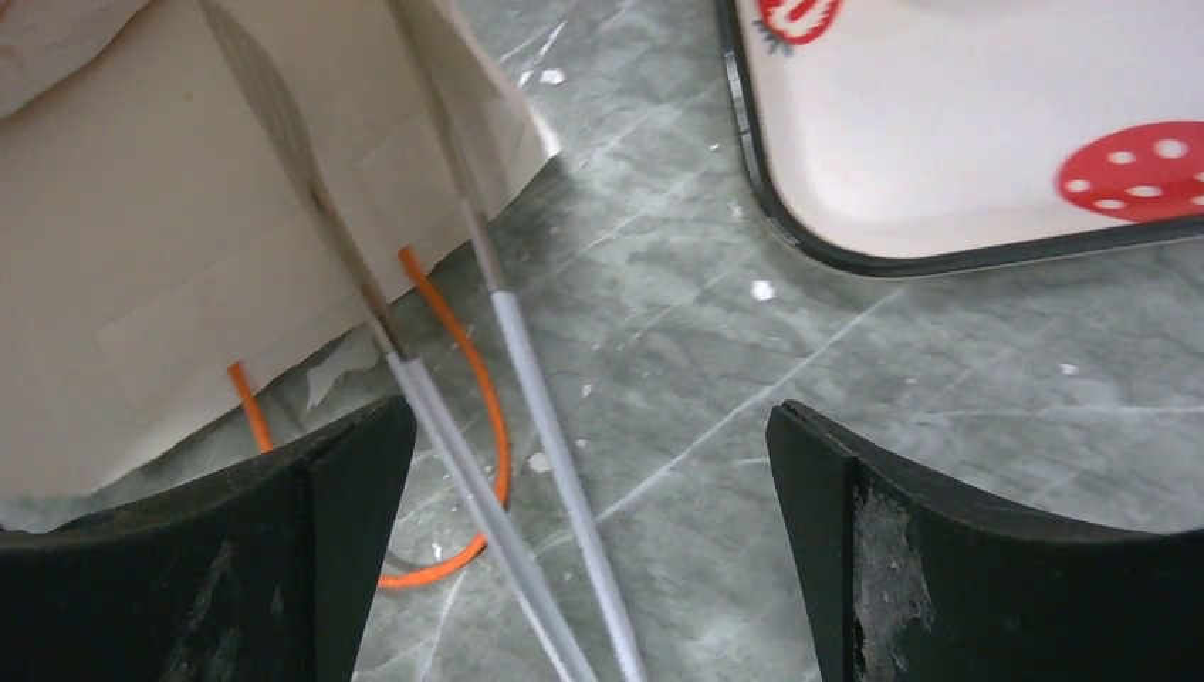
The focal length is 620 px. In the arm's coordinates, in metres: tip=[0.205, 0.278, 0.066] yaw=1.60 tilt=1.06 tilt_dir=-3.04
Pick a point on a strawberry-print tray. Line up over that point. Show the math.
Strawberry-print tray: pixel (971, 134)
Spot straight below the gripper: (620, 425)
Gap right in the image ≈ 0.120 m
Gap up in the image ≈ 0.096 m
Image right, in the arm's axes = (cos(yaw), sin(yaw)) = (cos(1.60), sin(1.60)) = (-0.029, 1.000)
Image up, in the arm's axes = (-sin(yaw), cos(yaw)) = (-1.000, -0.029)
Move = gap right × image right + gap up × image up = 0.120 × (-0.029, 1.000) + 0.096 × (-1.000, -0.029) = (-0.099, 0.117) m
Goal = tip + move = (0.205, 0.278) + (-0.099, 0.117) = (0.106, 0.395) m
Distance to move = √((-0.099)² + 0.117²) = 0.153 m
Lined up to begin with (within 0.02 m)? 0.153 ≥ 0.02, so no
